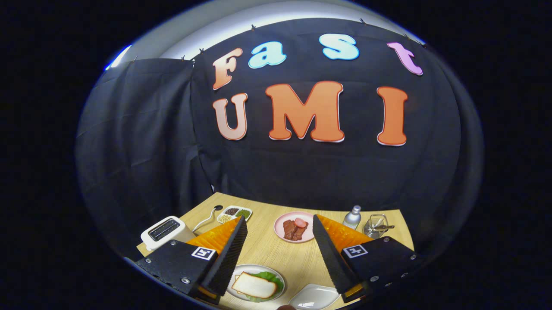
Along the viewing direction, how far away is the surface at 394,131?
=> Roughly 441 mm from the viewpoint.
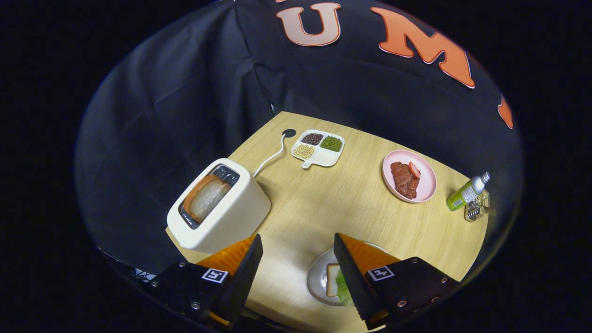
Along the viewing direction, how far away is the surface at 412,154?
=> Roughly 415 mm from the viewpoint.
